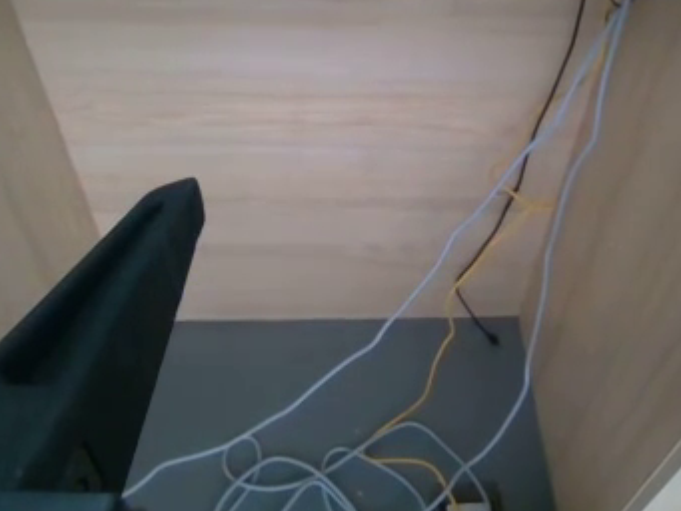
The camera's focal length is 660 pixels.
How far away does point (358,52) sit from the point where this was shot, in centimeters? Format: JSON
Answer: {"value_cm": 81.3}
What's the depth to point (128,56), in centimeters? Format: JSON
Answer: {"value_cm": 81.9}
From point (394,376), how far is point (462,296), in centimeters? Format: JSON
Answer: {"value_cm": 18.8}
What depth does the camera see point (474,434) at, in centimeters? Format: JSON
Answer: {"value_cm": 109.1}
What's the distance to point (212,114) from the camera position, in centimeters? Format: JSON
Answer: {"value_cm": 88.7}
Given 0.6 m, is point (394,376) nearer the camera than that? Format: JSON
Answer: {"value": false}
